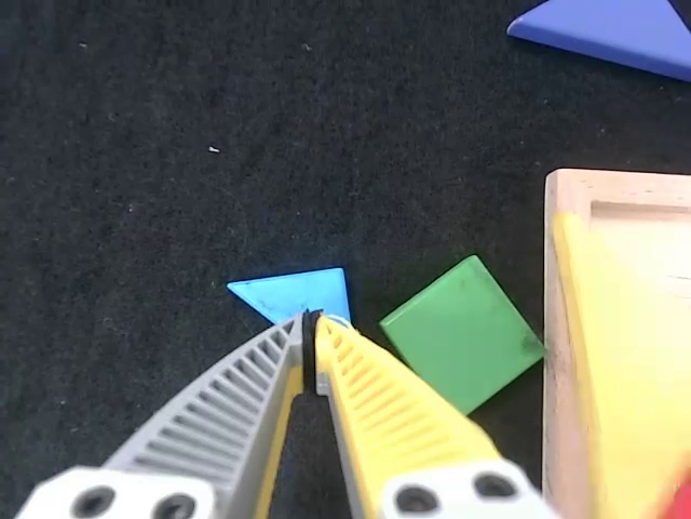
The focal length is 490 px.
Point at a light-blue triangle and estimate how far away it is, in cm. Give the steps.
Location: (297, 295)
Edge pixels: (250, 306), (346, 293)
Size in pixels = √((346 - 250)² + (306 - 293)²) = 97 px
Real size ≈ 2.8 cm
Depth = focal length · real size / size in pixels = 490 · 2.8 / 97 = 14.1 cm
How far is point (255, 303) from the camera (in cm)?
14.2
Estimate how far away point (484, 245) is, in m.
0.152
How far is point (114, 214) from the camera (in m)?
0.150
